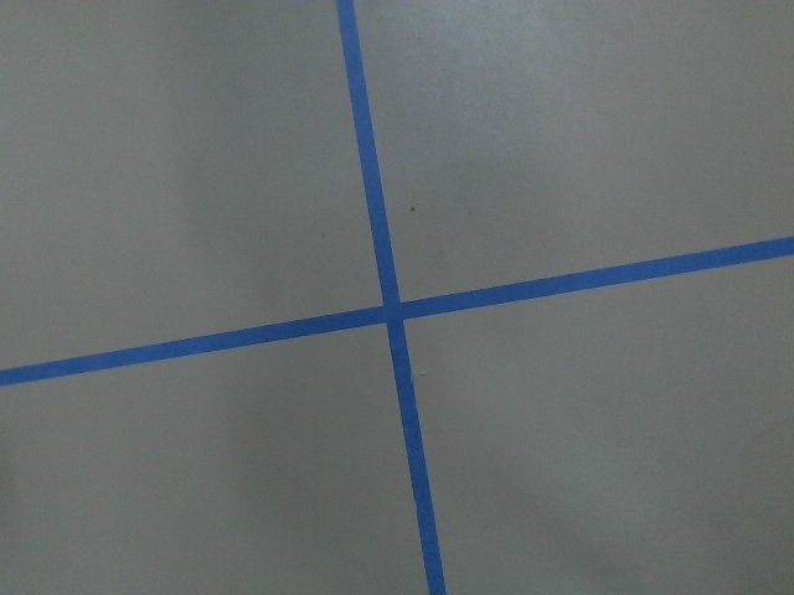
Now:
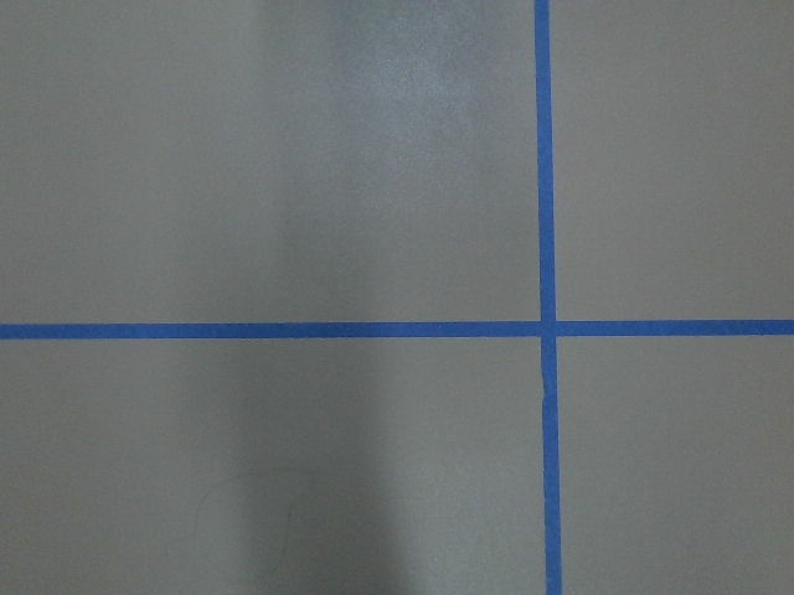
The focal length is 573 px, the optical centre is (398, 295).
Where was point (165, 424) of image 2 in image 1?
[673, 377]
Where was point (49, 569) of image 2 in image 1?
[565, 561]
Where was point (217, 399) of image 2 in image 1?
[731, 338]
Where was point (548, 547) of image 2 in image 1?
out of view
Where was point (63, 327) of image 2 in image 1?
[525, 286]
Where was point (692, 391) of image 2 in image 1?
out of view
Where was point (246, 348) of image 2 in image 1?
[755, 273]
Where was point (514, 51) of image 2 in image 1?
out of view
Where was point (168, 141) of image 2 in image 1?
[607, 41]
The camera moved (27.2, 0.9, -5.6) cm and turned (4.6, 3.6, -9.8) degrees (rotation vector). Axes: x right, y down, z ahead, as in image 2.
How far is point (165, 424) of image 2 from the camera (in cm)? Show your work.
Same point in image 1: (673, 377)
Lens distortion: small
With the camera's turn undone = (673, 377) rotated by (-4.6, -3.6, 9.8) degrees = (613, 464)
Shift in x = 613 - 165 = 448 px
Pixels from centre = 613 - 398 = 215 px
Depth = (focal length * move right - pixels from centre * move ahead) / shift = (573 * 27.2 - 215 * (-5.6)) / 448 = (15585.6 - (-1204)) / 448 = 16789.6 / 448 = 37.5 cm
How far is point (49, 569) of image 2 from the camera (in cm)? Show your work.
Same point in image 1: (565, 561)
Lens distortion: small
With the camera's turn undone = (565, 561) rotated by (-4.6, -3.6, 9.8) degrees = (480, 637)
Shift in x = 480 - 49 = 431 px
Pixels from centre = 480 - 398 = 82 px
Depth = (focal length * move right - pixels from centre * move ahead) / shift = (573 * 27.2 - 82 * (-5.6)) / 431 = (15585.6 - (-459.2)) / 431 = 16044.8 / 431 = 37.2 cm
